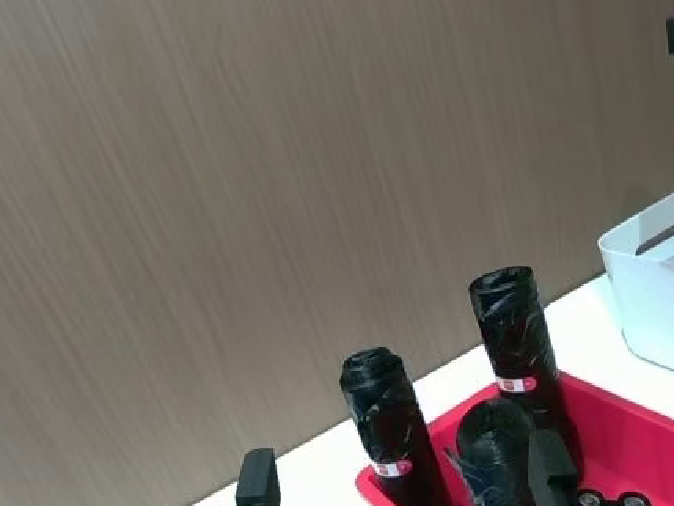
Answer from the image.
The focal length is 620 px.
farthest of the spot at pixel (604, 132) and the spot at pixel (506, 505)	the spot at pixel (604, 132)
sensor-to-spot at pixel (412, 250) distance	62 cm
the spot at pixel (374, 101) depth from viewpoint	58 cm
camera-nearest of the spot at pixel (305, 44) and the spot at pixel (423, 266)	the spot at pixel (305, 44)
